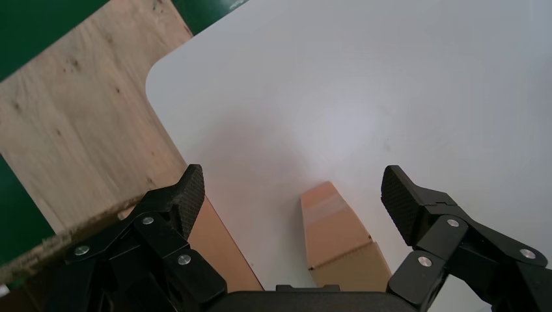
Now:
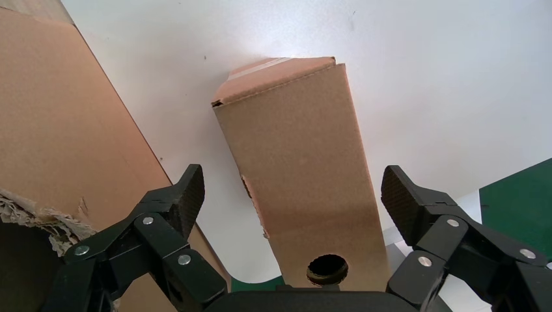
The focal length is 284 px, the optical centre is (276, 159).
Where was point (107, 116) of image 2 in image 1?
[218, 241]
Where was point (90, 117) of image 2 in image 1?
[211, 247]
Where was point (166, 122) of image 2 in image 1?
[255, 237]
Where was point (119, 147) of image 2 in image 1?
[227, 264]
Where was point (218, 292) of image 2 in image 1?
on the gripper
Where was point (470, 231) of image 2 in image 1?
on the gripper
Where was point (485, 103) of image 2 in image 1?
[530, 188]
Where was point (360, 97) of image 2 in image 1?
hidden
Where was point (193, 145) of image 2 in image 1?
[275, 253]
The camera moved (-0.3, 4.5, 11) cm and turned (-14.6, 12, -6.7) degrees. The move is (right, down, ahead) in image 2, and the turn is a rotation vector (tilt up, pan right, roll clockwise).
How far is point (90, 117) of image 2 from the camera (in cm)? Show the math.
Same point in image 1: (211, 247)
Lens distortion: small
Without the rotation = (211, 247) rotated by (14.6, -12, 6.7) degrees = (142, 164)
Parallax in x = 142 - 90 = 52 px
Pixels from centre = 142 - 276 = -134 px
Depth = (focal length * move right - pixels from centre * move ahead) / parallax = (284 * (-0.3) - (-134) * 11) / 52 = (-85.2 - (-1474)) / 52 = 1388.8 / 52 = 26.7 cm
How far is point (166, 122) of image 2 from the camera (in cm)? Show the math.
Same point in image 1: (255, 237)
Lens distortion: small
Without the rotation = (255, 237) rotated by (14.6, -12, 6.7) degrees = (190, 158)
Parallax in y = 158 - 122 = 36 px
Pixels from centre = 158 - 159 = -1 px
Depth = (focal length * move down - pixels from centre * move ahead) / parallax = (284 * 4.5 - (-1) * 11) / 36 = (1278 - (-11)) / 36 = 1289 / 36 = 35.8 cm
